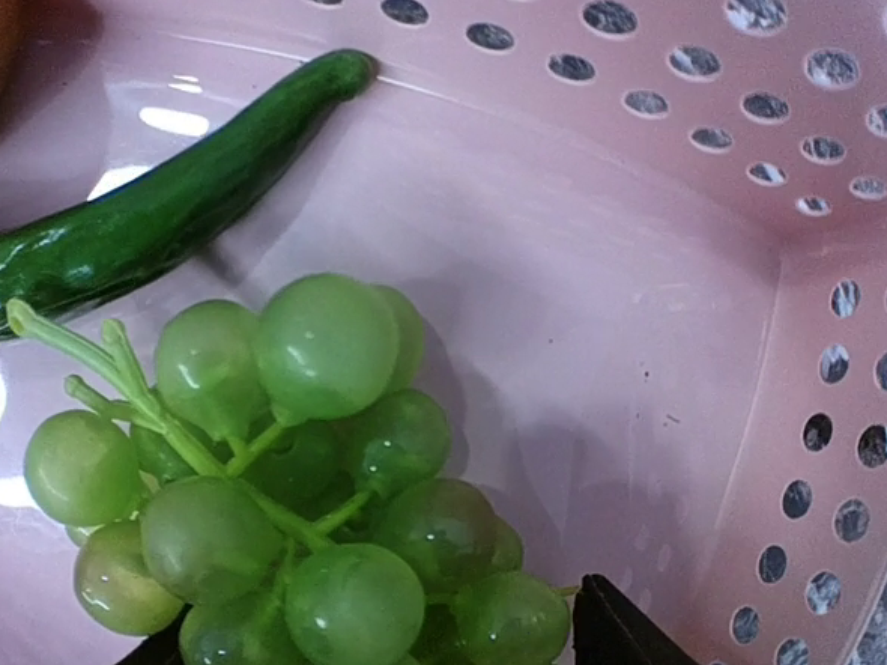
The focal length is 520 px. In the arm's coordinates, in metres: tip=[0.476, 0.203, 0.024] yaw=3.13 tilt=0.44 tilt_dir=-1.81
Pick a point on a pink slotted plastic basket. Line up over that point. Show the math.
Pink slotted plastic basket: at (624, 185)
Going straight down, the gripper lands at: (410, 605)
Error right in the picture ~ 0.045 m
Error up in the picture ~ 0.085 m
Picture right, in the arm's axes = (cos(yaw), sin(yaw)) = (cos(3.13), sin(3.13)) = (-1.000, 0.012)
Picture up, in the arm's axes = (-sin(yaw), cos(yaw)) = (-0.012, -1.000)
Move = error right * picture right + error up * picture up = 0.045 * (-1.000, 0.012) + 0.085 * (-0.012, -1.000) = (-0.046, -0.084) m
New position = tip + move = (0.476, 0.203) + (-0.046, -0.084) = (0.430, 0.119) m
Length of the move = sqrt((-0.046)**2 + (-0.084)**2) = 0.096 m
Already lined up (within 0.02 m)? 0.096 >= 0.02, so no
